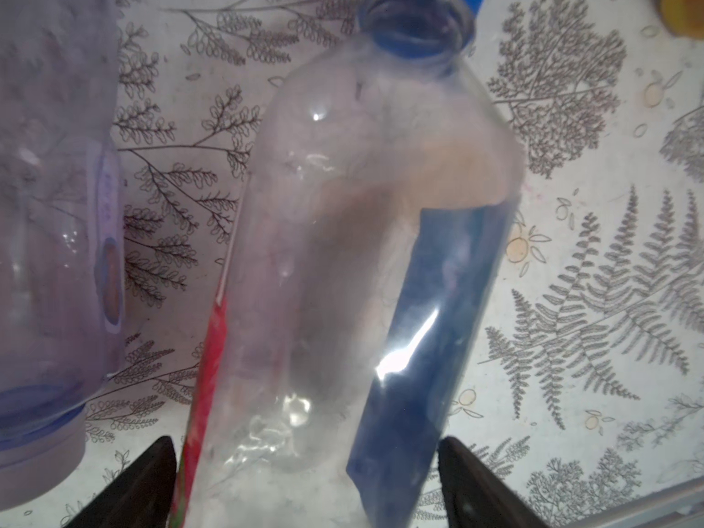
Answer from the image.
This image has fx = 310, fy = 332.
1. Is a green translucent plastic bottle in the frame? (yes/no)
No.
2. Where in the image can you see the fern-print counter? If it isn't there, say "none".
<595, 299>
